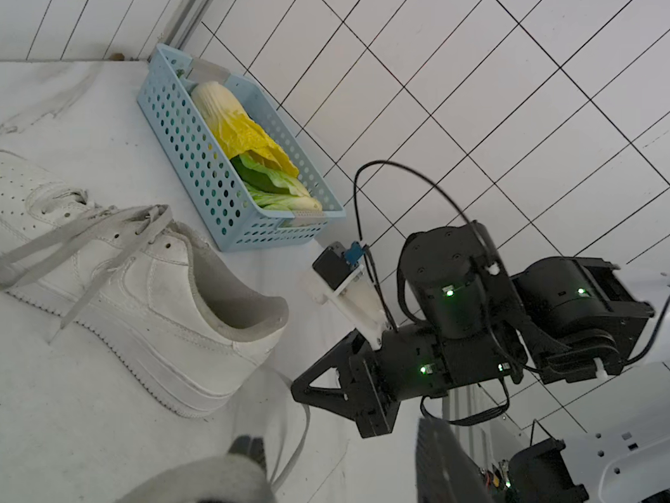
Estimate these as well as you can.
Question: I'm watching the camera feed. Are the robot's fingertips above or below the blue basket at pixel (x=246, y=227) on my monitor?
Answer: The robot's fingertips appear below the blue basket at pixel (x=246, y=227) in the shot.

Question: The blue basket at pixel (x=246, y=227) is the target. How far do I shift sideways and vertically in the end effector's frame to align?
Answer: The in-plane displacement from the gripper axis to the blue basket at pixel (x=246, y=227) amounts to 7.9 cm to the left and 15.1 cm down.

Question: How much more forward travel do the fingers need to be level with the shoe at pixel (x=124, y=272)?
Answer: Close to 19.0 cm.

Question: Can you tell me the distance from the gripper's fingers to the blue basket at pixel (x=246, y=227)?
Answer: It's 40.0 cm.

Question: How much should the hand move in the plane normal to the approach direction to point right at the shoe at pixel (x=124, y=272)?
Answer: The alignment correction needed for the shoe at pixel (x=124, y=272) in the gripper frame is 13.8 cm to the left and 8.9 cm down.

